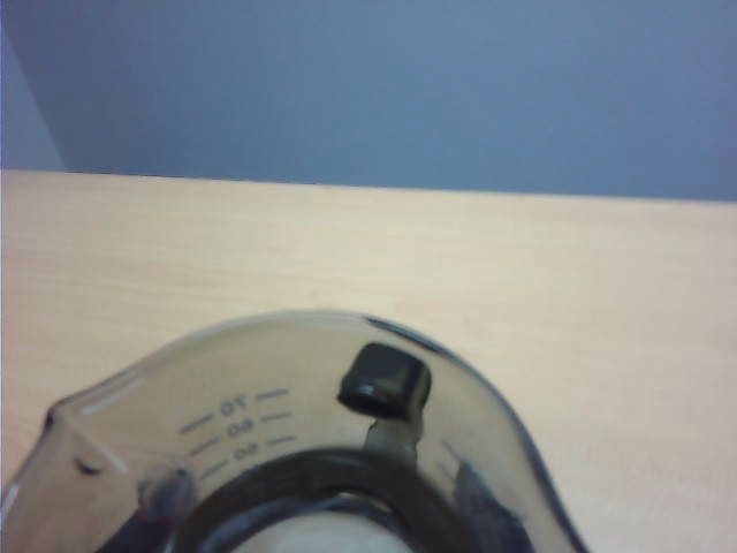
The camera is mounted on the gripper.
[INFO] the surface at (464,106) depth from viewpoint: 56 cm.
[INFO] depth of the surface at (589,209): 46 cm.
[INFO] the surface at (468,76) z distance from camera: 54 cm.
